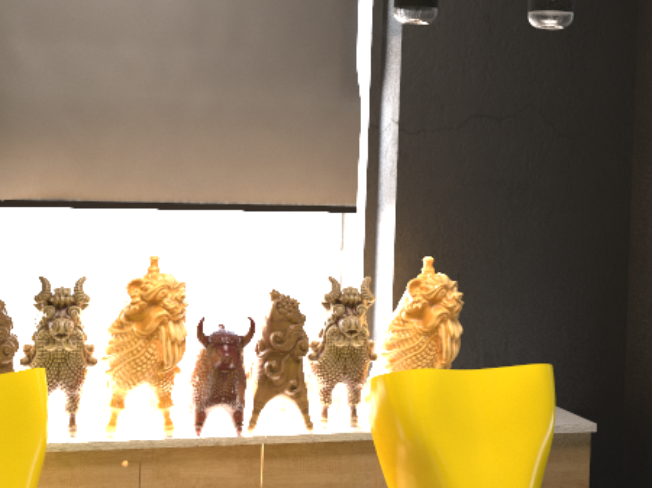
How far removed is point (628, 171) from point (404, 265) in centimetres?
112

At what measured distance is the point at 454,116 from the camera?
536 cm

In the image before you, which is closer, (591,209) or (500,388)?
(500,388)

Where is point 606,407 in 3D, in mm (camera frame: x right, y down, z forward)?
(1211, 700, 5734)

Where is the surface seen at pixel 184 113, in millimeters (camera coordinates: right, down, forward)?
(-577, -532, 5191)

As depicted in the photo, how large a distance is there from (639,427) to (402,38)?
1958mm

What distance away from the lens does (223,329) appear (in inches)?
184

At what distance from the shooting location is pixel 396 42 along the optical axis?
17.4 ft

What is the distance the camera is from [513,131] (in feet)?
17.9

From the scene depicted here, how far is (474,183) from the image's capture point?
542cm

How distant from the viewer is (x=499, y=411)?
4367 millimetres

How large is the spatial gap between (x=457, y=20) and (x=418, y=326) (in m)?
1.33

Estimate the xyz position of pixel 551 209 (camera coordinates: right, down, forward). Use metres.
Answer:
(0.96, -0.15, 5.56)

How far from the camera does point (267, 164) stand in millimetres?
5336

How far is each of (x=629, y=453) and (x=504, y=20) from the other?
1948 mm

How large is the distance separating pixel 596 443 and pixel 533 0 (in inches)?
109

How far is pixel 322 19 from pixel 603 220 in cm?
150

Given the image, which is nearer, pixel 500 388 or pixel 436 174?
pixel 500 388

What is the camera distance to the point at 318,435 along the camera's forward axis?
4829 mm

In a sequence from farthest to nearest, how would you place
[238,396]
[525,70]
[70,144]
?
[525,70], [70,144], [238,396]

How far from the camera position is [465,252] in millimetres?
5442

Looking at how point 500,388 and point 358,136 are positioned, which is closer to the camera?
point 500,388

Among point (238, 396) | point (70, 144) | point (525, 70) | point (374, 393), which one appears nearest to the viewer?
point (374, 393)
